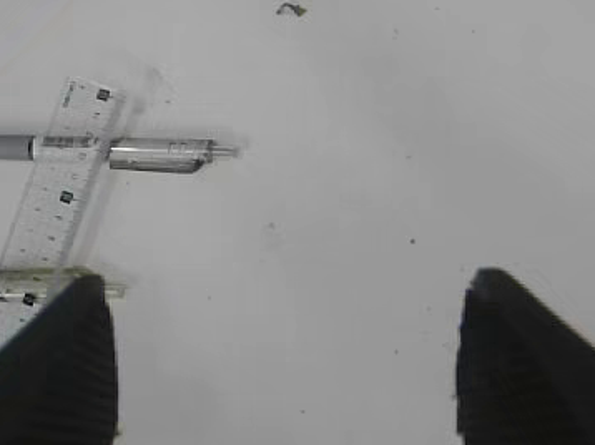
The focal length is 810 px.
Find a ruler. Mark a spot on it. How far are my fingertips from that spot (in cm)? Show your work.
Where the fingertips would meet: pixel (281, 295), depth ≈ 12.1 cm
Ruler: pixel (59, 190), depth ≈ 37.7 cm
Forward = object depth − fingertip depth = 37.7 − 12.1 = 25.6 cm
Right of the fingertips ≈ -10.5 cm
Down from the fingertips ≈ 0.5 cm
Total distance = √(forward² + right² + down²) = √(25.6² + (-10.5)² + 0.5²) = 27.7 cm
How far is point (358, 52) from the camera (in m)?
0.377
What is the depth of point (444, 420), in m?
0.370
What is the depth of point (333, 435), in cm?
37.5
